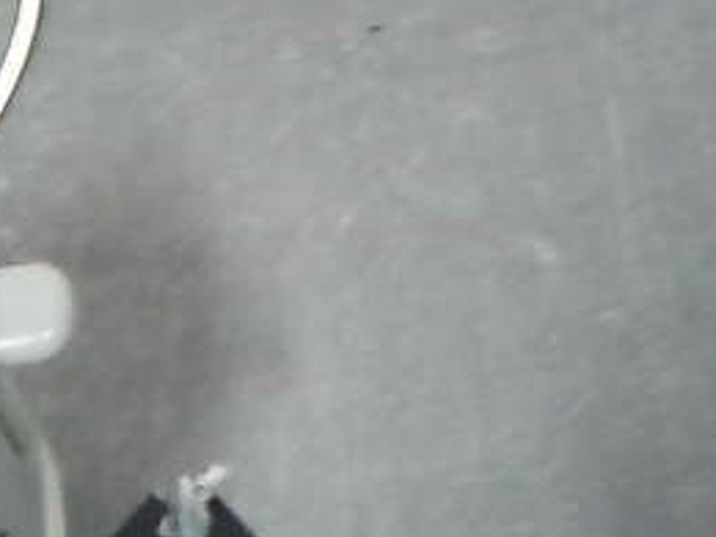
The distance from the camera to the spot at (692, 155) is 48.1 centimetres.
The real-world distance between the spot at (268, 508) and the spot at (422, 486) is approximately 5.1 centimetres.
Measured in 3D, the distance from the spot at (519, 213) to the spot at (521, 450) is 9.8 centimetres.
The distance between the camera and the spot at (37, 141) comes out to 51.5 centimetres.
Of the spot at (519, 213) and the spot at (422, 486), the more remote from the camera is the spot at (519, 213).
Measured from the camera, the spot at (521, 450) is 41.5 centimetres away.
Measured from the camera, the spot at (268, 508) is 40.8 centimetres away.
